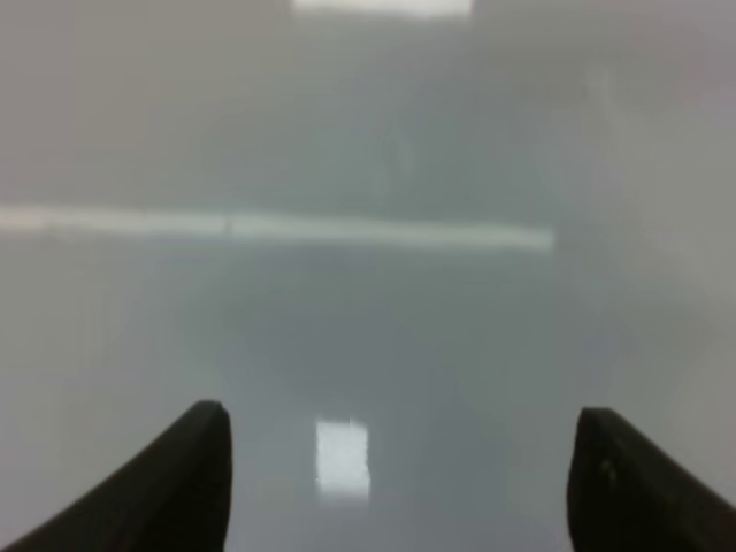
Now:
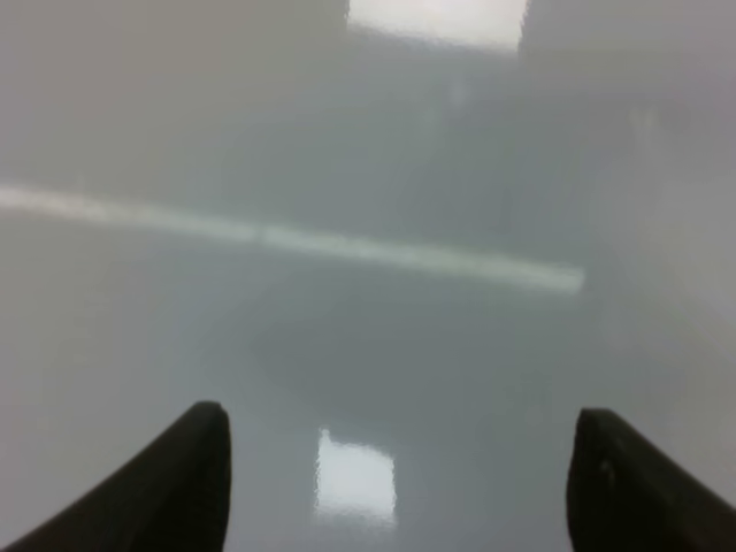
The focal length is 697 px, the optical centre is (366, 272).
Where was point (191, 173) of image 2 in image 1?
[118, 272]
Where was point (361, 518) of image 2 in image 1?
out of view
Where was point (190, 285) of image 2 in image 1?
[134, 389]
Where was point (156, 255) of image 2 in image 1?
[94, 363]
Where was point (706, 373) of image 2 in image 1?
[673, 411]
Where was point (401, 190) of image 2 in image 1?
[342, 263]
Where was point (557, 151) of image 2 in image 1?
[496, 205]
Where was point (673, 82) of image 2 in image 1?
[605, 120]
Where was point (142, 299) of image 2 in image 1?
[85, 410]
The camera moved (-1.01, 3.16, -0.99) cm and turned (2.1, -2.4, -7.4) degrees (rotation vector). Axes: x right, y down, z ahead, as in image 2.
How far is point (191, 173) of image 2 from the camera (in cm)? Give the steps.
In image 1: (118, 272)
Lens distortion: small
Corrected for the turn = (118, 272) rotated by (-2.1, 2.4, 7.4) degrees = (151, 268)
Parallax in y = 268 - 173 = 95 px
Pixels from centre = 268 - 272 = -4 px
Depth = (focal length * move down - pixels from centre * move ahead) / parallax = (697 * 3.16 - (-4) * (-0.99)) / 95 = (2202.52 - 3.96) / 95 = 2198.56 / 95 = 23.1 cm
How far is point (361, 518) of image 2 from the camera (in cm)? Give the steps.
In image 1: out of view, so can't triangulate
Depth ~ 23.5 cm
